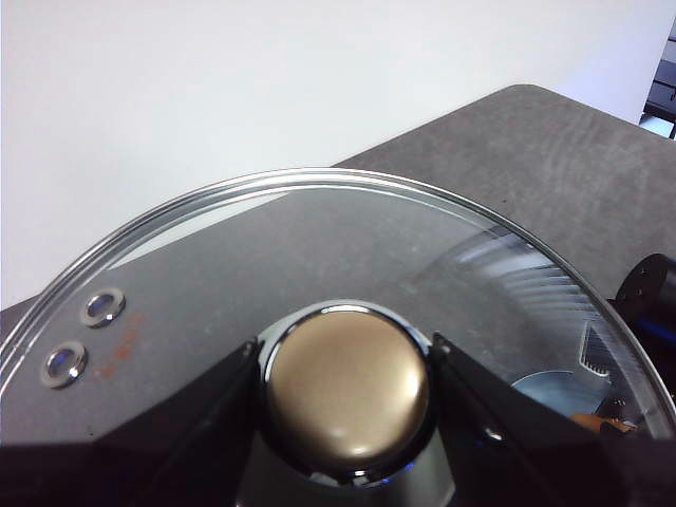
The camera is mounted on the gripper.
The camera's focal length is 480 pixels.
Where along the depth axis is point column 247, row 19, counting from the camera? 71.6 cm
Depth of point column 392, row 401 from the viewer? 10.9 cm
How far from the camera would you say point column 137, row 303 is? 22.7 cm
